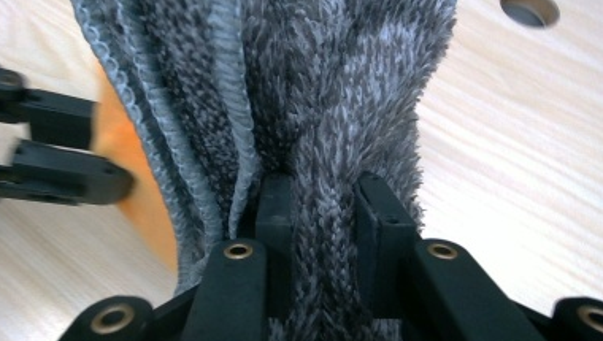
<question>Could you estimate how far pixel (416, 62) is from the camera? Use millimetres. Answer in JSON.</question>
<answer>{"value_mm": 99}</answer>
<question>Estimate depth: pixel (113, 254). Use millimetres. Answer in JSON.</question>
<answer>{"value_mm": 191}</answer>
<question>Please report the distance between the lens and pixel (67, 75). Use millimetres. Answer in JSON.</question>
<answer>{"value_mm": 241}</answer>
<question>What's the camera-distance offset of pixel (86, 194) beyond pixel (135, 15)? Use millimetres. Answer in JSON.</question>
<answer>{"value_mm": 46}</answer>
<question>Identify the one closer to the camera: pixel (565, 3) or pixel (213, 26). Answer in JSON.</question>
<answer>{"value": "pixel (213, 26)"}</answer>
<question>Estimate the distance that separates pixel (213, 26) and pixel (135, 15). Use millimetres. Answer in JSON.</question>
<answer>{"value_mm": 18}</answer>
